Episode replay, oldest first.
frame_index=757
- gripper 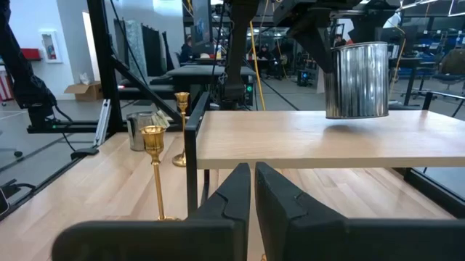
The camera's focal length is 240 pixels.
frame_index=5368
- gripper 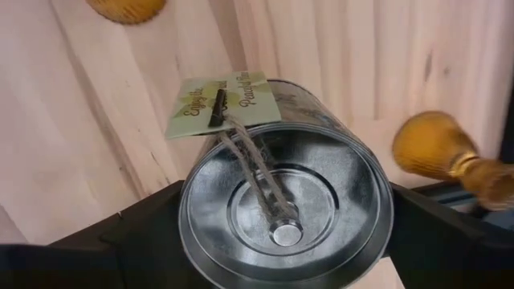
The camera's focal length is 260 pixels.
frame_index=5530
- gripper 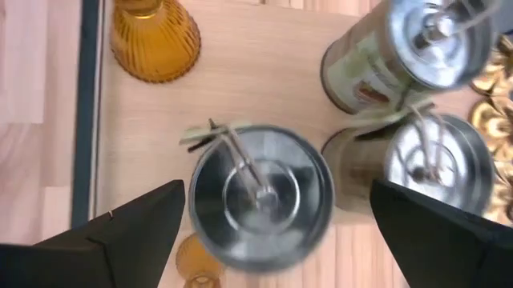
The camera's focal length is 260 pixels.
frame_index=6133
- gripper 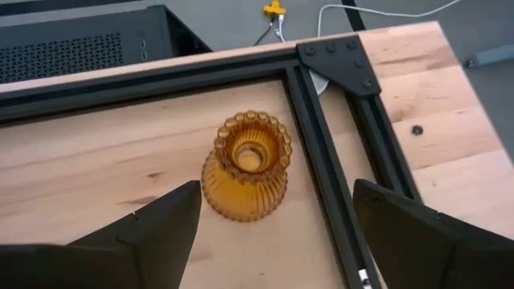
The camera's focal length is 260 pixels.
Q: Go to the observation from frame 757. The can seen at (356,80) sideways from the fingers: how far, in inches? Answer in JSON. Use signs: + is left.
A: {"left_in": -5.6}
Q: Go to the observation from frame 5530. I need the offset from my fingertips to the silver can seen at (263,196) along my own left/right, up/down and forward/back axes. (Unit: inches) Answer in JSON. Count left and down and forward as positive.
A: {"left_in": 0.2, "down_in": 0.6, "forward_in": 0.8}
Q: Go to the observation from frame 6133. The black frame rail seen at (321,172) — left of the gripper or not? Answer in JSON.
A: {"result": false}
